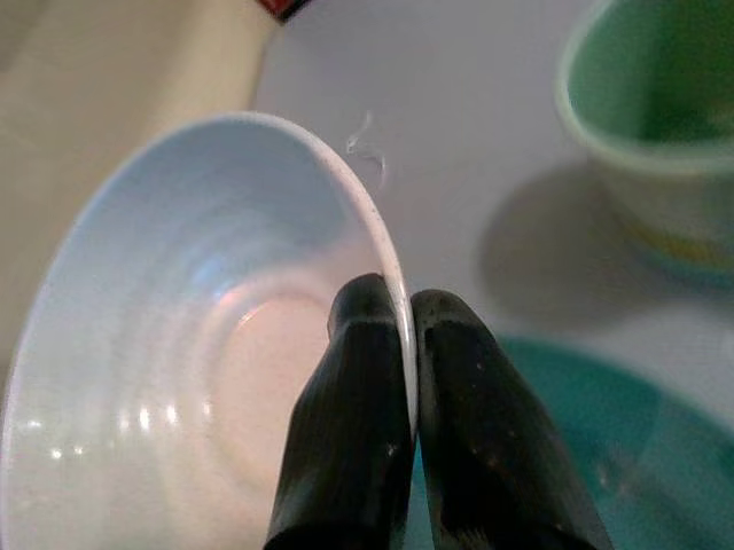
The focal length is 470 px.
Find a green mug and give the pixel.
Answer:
(660, 126)

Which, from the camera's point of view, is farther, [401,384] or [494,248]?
[494,248]

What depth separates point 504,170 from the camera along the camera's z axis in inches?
9.81

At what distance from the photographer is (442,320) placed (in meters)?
0.074

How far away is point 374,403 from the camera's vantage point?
6.2 centimetres

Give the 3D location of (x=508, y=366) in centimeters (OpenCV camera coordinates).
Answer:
(2.1, 1.4, 6.8)

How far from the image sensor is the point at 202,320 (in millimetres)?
172

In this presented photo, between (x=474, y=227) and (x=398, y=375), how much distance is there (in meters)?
0.191

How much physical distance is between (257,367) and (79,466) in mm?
70

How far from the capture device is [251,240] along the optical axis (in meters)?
0.157

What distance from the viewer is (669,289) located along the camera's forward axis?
17.8 cm

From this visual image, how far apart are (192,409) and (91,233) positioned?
0.071m

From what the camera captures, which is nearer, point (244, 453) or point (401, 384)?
point (401, 384)

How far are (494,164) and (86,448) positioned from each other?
0.226 m

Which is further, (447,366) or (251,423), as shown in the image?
(251,423)

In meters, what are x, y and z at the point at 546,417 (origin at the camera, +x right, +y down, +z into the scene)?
(0.024, 0.020, 0.062)

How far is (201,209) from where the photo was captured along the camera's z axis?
6.07 inches

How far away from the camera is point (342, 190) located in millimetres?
97
